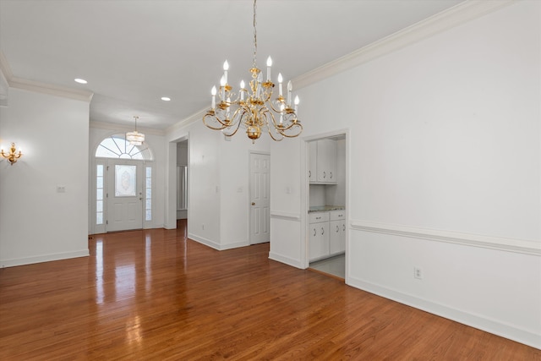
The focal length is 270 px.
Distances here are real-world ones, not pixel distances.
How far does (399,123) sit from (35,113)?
5854 millimetres

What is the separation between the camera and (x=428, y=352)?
7.05 feet

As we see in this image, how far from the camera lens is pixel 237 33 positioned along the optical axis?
3.04 m

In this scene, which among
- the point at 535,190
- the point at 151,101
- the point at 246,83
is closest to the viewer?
the point at 535,190

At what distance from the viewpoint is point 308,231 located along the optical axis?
4.31 m

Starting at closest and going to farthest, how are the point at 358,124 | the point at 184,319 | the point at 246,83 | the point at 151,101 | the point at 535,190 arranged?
the point at 535,190
the point at 184,319
the point at 358,124
the point at 246,83
the point at 151,101

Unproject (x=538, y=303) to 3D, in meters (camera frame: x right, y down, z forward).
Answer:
(2.22, 1.02, 2.20)

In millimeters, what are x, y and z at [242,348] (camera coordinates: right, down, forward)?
(-235, 1393, 2195)

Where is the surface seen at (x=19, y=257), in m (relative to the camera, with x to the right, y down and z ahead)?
(-4.27, 1.31, 4.50)

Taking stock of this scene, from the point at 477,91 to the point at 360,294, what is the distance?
2512 mm

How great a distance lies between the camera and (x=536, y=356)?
2.07 metres

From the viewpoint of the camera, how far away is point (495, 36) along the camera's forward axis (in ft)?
7.92

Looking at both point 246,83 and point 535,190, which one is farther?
point 246,83

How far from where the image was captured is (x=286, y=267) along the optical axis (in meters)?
4.34

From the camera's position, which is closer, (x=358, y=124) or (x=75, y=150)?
(x=358, y=124)

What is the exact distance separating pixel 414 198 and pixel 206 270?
10.4 feet

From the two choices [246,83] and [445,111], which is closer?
[445,111]

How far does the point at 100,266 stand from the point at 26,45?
11.0 ft

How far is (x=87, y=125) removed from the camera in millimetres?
5164

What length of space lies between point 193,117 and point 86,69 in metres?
2.77

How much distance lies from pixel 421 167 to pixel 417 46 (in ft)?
4.44

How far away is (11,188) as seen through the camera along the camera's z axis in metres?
4.46

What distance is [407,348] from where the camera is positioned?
2.19m
